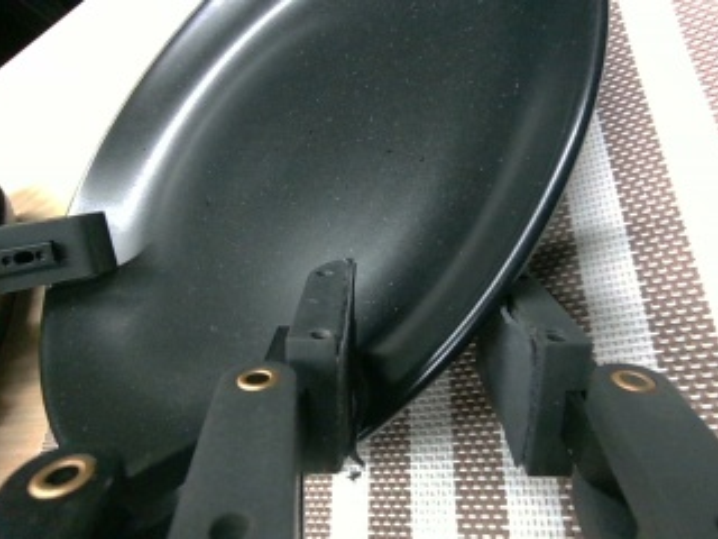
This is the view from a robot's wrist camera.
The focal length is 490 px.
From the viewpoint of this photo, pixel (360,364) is 9cm away.
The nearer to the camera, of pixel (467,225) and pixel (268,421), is pixel (268,421).
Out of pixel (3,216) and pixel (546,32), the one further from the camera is pixel (3,216).
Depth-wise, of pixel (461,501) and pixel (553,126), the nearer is pixel (553,126).
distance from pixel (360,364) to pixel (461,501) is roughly 4cm
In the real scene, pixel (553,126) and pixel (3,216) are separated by 29cm, point to point.
